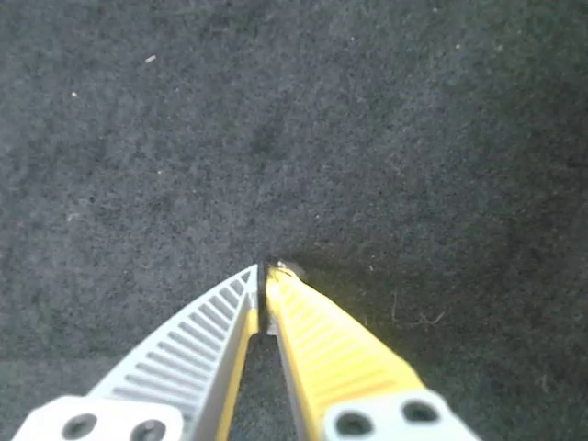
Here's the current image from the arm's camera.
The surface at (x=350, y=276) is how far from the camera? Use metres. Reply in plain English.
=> It's 0.124 metres away.
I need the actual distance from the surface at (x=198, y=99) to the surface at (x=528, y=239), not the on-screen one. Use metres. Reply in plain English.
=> approx 0.102 metres
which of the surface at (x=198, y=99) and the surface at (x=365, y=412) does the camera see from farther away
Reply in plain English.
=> The surface at (x=198, y=99) is further.
